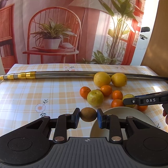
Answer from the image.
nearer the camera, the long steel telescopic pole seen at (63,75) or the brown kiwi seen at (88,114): The brown kiwi.
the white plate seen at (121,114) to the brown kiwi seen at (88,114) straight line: 15.0 centimetres.
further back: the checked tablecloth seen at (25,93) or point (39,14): Point (39,14).
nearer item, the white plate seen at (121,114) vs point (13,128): Point (13,128).
